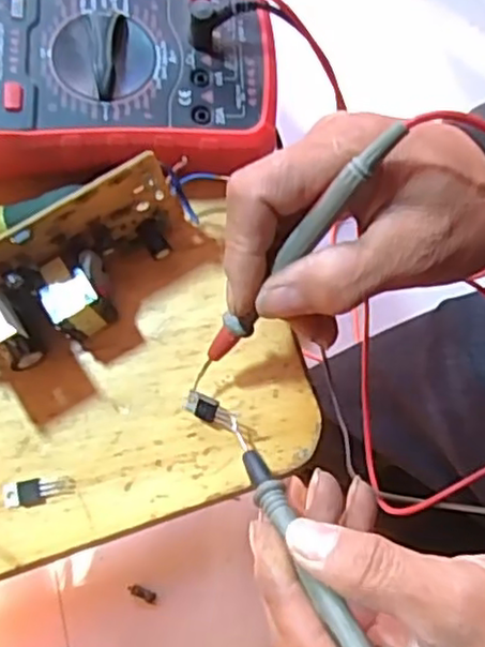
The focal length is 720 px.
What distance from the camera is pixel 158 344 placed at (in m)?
0.34

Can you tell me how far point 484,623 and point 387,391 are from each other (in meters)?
0.39

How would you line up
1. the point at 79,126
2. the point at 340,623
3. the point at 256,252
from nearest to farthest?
the point at 340,623 → the point at 256,252 → the point at 79,126

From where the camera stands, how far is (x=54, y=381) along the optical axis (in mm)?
338

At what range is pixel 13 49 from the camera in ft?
1.06

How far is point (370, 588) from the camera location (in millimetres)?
245

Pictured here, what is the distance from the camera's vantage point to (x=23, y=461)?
13.08 inches

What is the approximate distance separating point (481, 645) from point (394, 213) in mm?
154

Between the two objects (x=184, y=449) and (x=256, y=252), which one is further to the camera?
(x=184, y=449)

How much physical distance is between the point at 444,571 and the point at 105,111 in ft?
0.77

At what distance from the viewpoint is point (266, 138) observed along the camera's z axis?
1.064 feet

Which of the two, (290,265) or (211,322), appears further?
(211,322)

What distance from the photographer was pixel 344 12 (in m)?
1.00

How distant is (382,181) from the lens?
26.7cm

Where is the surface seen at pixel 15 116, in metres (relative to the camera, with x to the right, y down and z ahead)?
(-0.096, -0.089, 0.318)

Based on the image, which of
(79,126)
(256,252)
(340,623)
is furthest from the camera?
(79,126)

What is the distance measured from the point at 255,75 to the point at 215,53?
0.068 ft

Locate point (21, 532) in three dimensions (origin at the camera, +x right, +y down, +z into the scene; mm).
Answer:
(-96, 92, 326)

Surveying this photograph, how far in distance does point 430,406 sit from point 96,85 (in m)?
0.37

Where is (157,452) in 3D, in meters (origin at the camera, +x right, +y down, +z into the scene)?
(-0.037, 0.058, 0.330)

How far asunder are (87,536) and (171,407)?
0.07 meters

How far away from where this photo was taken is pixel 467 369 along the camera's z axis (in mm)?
549

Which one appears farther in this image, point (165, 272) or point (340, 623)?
point (165, 272)
